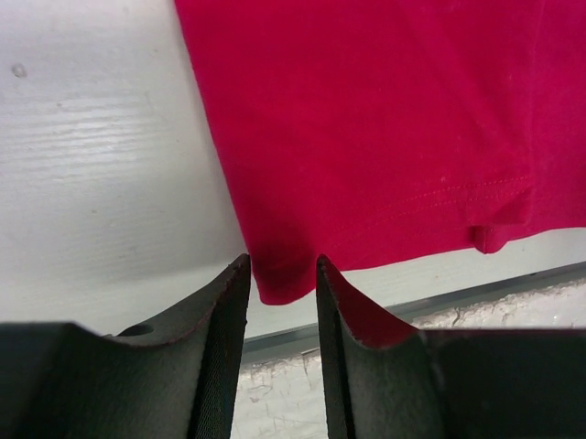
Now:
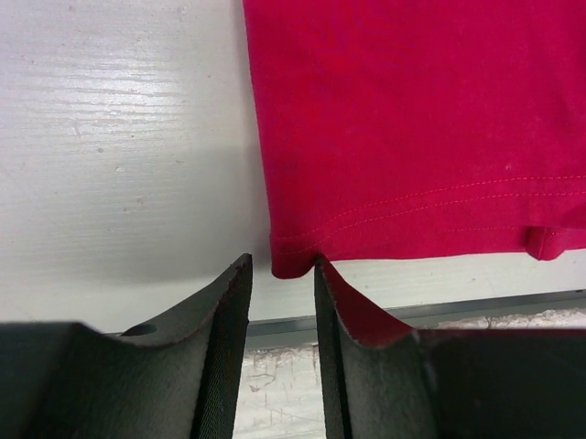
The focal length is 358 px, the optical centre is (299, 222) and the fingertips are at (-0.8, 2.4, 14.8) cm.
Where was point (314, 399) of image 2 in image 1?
[311, 403]
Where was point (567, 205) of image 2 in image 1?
[495, 205]
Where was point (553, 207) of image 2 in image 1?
[485, 208]
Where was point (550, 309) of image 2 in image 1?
[511, 293]
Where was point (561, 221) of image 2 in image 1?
[493, 219]
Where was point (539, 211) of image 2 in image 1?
[475, 213]
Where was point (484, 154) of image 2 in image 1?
[421, 171]
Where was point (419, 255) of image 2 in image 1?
[381, 263]
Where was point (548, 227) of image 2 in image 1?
[484, 225]
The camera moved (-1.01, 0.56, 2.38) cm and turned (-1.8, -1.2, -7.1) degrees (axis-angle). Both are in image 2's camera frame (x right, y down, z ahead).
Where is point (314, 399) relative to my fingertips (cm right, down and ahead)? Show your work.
Match in image 1: (311, 403)
Lens distortion: small
Corrected for the turn = (311, 403) rotated by (1.8, 1.2, 7.1) degrees = (297, 390)
Disparity in x = 297 - 314 = -17 px
Pixels from centre = 297 - 299 = -2 px
Depth = (focal length * move right - pixels from centre * move ahead) / disparity = (358 * (-1.01) - (-2) * 2.38) / (-17) = (-361.58 - (-4.76)) / (-17) = -356.82 / (-17) = 21.0 cm
Right of the camera = (x - centre x) * depth / focal length = (314 - 299) * 21.0 / 358 = 0.9 cm
Down from the camera = (y - centre y) * depth / focal length = (399 - 222) * 21.0 / 358 = 10.4 cm
Offset = (right, down, depth) - fingertips = (0.9, 10.4, 21.0) - (-0.8, 2.4, 14.8) = (1.7, 8.0, 6.2) cm
If I closed now, would that point be between the fingertips? no
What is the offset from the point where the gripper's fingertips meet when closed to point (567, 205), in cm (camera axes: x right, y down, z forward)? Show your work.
Match in image 1: (495, 205)
Lens distortion: small
Corrected for the turn = (495, 205) rotated by (1.8, 1.2, 7.1) degrees = (506, 219)
Disparity in x = 506 - 567 = -61 px
Pixels from centre = 506 - 299 = 207 px
Depth = (focal length * move right - pixels from centre * move ahead) / disparity = (358 * (-1.01) - 207 * 2.38) / (-61) = (-361.58 - 492.66) / (-61) = -854.24 / (-61) = 14.0 cm
Right of the camera = (x - centre x) * depth / focal length = (567 - 299) * 14.0 / 358 = 10.5 cm
Down from the camera = (y - centre y) * depth / focal length = (205 - 222) * 14.0 / 358 = -0.7 cm
Offset = (right, down, depth) - fingertips = (10.5, -0.7, 14.0) - (-0.8, 2.4, 14.8) = (11.3, -3.1, -0.8) cm
If I closed now, would that point be between the fingertips? no
